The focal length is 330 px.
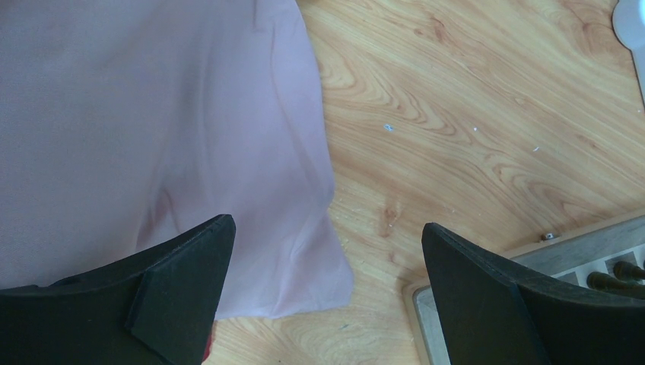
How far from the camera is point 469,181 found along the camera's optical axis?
29.4 cm

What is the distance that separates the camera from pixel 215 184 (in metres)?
0.200

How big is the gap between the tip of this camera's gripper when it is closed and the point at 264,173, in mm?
82

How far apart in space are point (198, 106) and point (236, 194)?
0.057 m

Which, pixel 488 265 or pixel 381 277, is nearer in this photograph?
pixel 488 265

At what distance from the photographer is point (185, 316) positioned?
0.335 feet

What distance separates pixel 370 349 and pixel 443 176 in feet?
0.522

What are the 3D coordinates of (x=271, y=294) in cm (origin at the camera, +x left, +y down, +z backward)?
(4.0, 7.8, -23.5)

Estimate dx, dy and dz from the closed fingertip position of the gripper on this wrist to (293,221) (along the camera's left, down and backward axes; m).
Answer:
(0.022, 0.005, -0.066)

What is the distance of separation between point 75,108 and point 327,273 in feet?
0.626

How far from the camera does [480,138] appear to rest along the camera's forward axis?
29.9 centimetres

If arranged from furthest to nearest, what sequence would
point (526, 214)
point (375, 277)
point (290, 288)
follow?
point (526, 214) → point (375, 277) → point (290, 288)

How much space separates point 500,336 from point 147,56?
0.587 ft

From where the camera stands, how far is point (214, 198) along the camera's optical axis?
19.6 cm

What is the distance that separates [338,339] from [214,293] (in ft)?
0.560

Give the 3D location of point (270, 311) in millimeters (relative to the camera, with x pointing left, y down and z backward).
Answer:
(41, 88, -231)

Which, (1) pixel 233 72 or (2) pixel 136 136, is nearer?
(2) pixel 136 136

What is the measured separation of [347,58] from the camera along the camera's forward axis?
0.936ft

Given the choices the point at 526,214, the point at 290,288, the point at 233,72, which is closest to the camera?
the point at 233,72

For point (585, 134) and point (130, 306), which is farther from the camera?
point (585, 134)

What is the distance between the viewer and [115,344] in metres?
0.069

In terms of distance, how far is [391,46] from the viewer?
29.2cm

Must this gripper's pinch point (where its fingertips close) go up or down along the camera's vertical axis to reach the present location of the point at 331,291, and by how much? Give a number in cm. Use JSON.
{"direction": "down", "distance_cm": 6.4}

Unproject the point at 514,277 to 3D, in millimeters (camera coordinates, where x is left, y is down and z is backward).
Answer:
(-47, 23, -83)

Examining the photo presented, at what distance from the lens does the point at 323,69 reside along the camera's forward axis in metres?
0.281

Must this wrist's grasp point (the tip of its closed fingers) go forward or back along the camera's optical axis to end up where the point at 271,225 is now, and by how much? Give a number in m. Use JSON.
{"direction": "forward", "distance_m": 0.058}

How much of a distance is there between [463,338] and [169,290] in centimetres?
8.9
